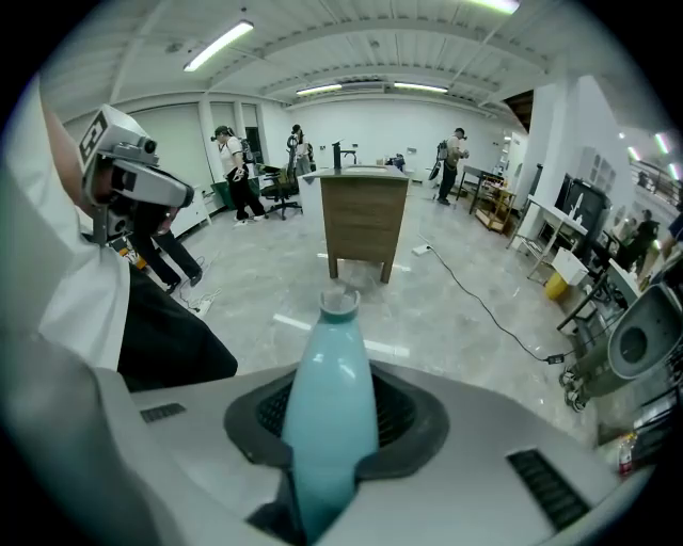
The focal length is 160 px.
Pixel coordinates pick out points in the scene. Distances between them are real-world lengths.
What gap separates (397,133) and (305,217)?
3.82 meters

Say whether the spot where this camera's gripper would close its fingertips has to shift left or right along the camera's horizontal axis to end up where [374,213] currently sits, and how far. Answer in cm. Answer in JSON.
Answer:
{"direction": "right", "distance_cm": 19.3}

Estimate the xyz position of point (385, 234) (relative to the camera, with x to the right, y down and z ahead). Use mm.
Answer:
(270, -274, 930)

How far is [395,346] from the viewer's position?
0.85 m

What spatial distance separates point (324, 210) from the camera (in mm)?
895

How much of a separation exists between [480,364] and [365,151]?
17.339ft

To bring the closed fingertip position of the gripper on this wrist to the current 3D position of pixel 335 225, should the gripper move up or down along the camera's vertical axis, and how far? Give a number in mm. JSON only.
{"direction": "up", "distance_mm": 382}

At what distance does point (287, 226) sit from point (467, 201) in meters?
4.14

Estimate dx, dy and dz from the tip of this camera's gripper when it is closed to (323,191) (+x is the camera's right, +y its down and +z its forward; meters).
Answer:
(-0.085, -0.533, 0.704)

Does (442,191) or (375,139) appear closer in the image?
(442,191)

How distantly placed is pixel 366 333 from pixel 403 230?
1.43 m

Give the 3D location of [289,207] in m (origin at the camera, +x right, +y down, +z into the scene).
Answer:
(-0.891, -1.264, 2.611)

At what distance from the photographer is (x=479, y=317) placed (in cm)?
92.7

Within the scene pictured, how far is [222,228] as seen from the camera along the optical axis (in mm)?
2226

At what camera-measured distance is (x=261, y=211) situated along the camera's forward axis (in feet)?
7.83

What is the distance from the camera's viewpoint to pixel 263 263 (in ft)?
4.79

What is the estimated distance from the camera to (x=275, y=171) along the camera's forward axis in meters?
1.90

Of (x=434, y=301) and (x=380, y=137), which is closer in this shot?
(x=434, y=301)

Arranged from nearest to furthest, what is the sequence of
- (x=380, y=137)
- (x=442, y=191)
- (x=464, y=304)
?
(x=464, y=304) < (x=442, y=191) < (x=380, y=137)

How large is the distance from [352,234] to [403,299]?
1.878 feet

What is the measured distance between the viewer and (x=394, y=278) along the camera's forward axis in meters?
1.25

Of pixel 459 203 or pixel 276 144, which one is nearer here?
pixel 459 203

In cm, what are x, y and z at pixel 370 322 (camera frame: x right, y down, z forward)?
(18.5, 26.5, 97.0)

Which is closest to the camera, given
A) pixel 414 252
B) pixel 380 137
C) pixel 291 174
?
pixel 414 252

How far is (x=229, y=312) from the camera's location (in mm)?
1046

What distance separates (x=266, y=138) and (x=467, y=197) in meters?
5.46

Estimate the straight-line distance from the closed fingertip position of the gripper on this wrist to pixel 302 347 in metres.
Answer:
0.86
